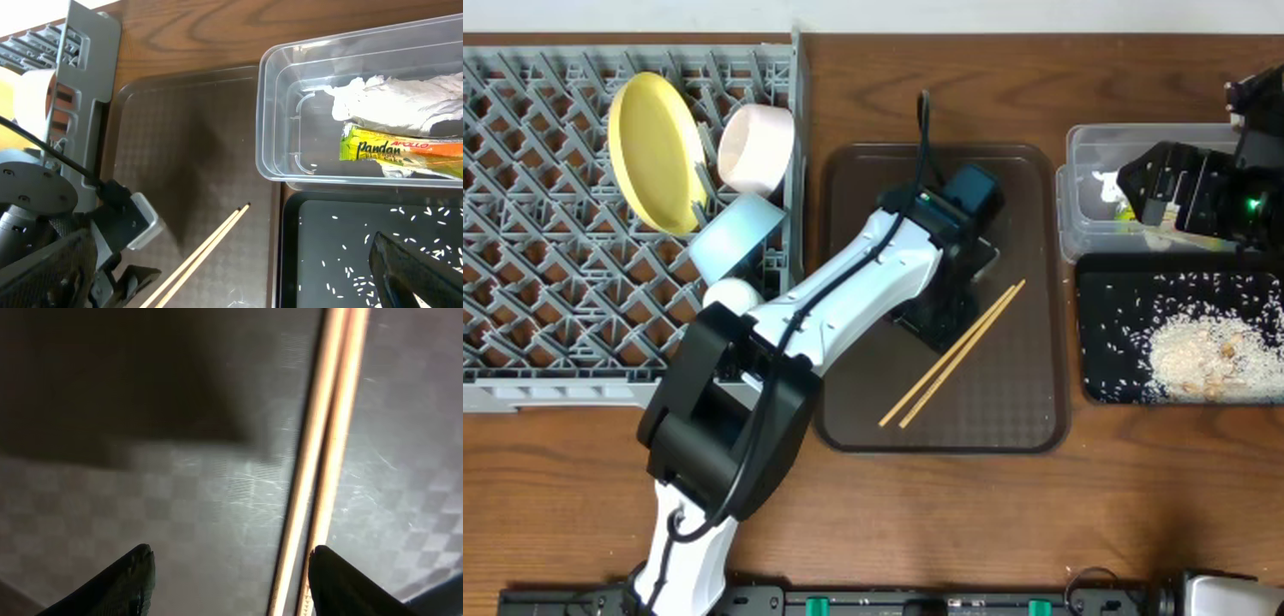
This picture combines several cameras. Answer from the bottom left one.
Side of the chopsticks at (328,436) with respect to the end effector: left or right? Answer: Right
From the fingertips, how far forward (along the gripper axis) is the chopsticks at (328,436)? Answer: 4.2 cm
